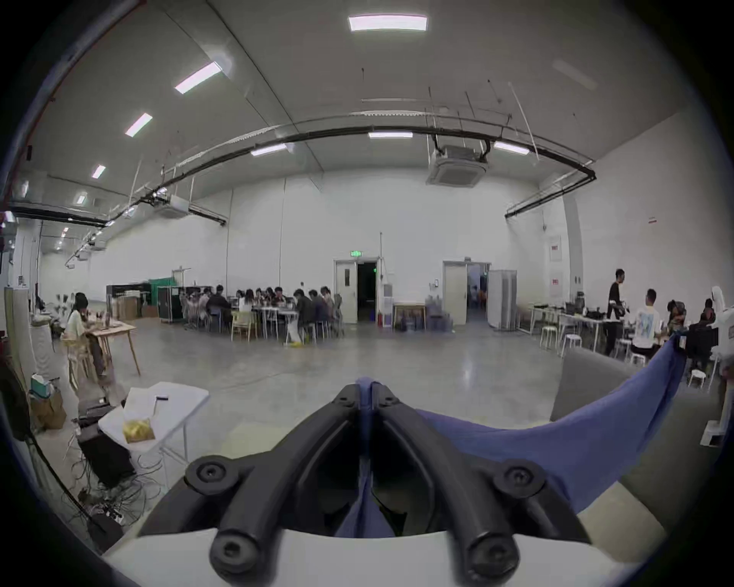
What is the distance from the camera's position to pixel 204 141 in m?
3.697

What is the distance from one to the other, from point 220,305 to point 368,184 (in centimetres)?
590.8

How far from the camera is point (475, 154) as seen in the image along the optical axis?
113.67 inches

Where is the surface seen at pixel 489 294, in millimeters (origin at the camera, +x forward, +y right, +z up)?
(6436, 4041, 14)

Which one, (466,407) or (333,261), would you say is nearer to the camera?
(466,407)

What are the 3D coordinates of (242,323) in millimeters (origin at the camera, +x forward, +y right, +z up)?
(4549, -2930, -674)

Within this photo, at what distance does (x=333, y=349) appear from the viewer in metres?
4.528

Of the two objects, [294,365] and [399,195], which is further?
[399,195]

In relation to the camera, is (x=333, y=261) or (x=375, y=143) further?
(x=333, y=261)

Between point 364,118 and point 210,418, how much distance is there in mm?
6158

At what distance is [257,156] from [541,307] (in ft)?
31.510

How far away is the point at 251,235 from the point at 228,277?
185.2 cm

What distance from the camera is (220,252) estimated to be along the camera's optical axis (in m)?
7.271

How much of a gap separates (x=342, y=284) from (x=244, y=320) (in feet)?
11.304

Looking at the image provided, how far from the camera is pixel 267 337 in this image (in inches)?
199.92

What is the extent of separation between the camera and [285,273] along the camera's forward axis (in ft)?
23.509

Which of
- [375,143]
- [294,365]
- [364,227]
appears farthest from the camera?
[364,227]

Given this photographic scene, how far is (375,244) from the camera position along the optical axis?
6.940 metres

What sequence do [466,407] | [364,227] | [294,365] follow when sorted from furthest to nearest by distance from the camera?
[364,227], [294,365], [466,407]

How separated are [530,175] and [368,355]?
8.433 m

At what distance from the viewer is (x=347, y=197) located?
22.699 feet

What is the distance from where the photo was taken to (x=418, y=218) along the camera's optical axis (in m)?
6.789

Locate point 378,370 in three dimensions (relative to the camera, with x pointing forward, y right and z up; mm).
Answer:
(3408, 181, -1250)
